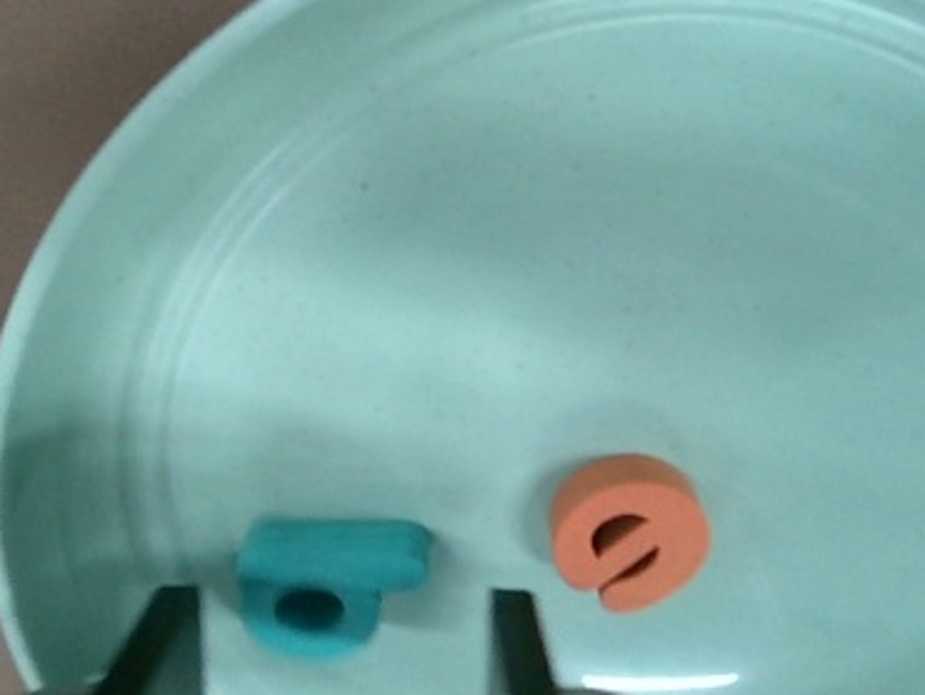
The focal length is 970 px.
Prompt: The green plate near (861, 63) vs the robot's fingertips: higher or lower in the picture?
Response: higher

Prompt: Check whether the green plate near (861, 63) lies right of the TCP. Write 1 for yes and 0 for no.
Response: 1

